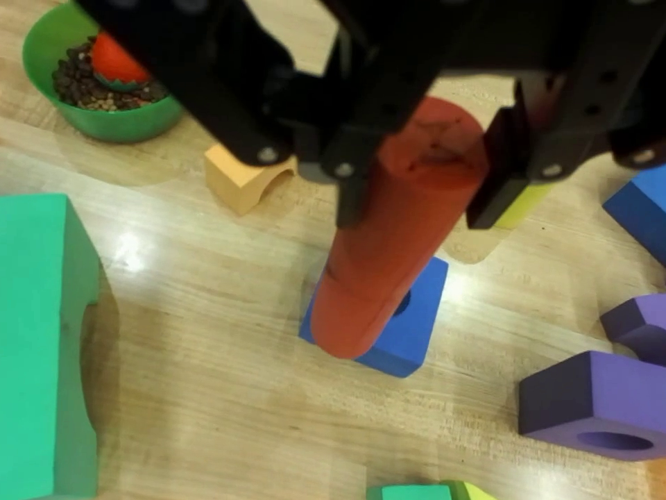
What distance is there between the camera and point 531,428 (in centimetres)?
39.8

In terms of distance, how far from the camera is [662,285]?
0.504m

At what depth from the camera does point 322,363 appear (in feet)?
1.374

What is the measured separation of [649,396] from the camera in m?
0.342

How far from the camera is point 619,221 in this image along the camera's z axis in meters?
0.530

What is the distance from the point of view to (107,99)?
463 millimetres

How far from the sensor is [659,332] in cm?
42.5

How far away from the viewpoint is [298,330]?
418 mm

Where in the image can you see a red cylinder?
[390,239]

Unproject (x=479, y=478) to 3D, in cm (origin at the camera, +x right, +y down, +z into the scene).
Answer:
(11.2, 17.4, 39.5)

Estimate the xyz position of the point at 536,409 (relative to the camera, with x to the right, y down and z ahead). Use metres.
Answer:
(0.155, 0.122, 0.397)

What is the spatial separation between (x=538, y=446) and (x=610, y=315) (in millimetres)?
136
